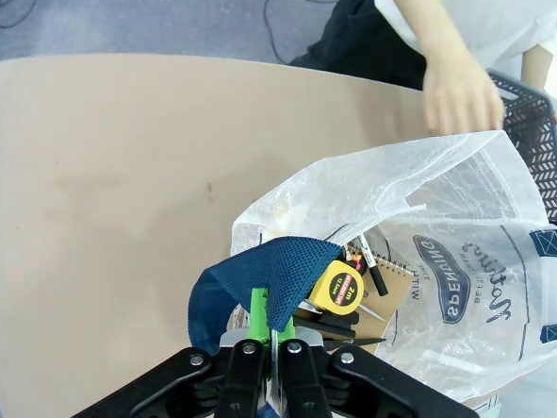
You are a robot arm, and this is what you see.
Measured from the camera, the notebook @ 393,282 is 371 millimeters away.
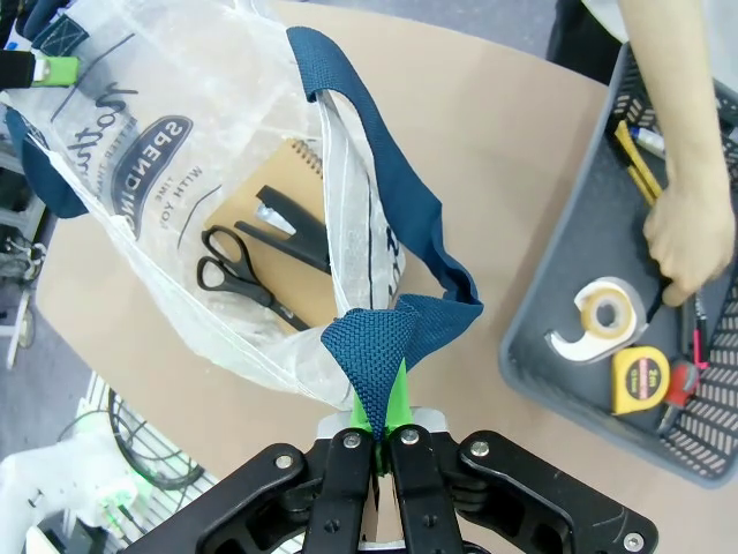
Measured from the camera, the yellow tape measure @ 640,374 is 331 millimeters away.
